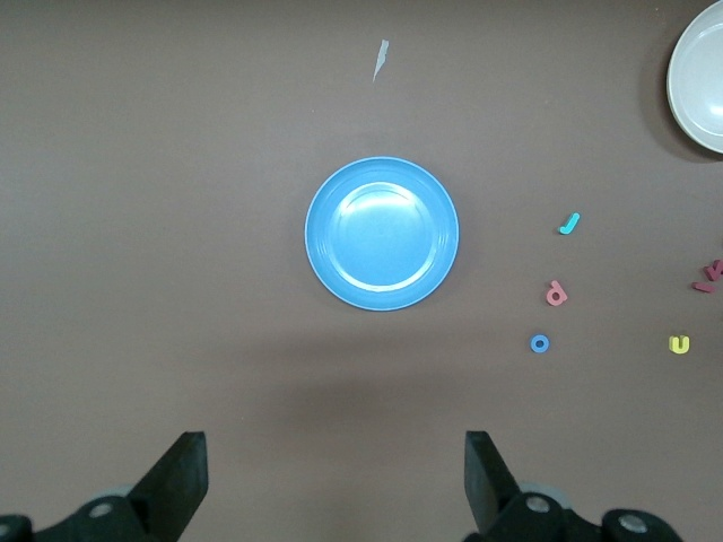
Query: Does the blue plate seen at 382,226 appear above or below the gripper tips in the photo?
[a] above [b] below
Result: a
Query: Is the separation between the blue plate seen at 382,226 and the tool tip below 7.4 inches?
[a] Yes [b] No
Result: b
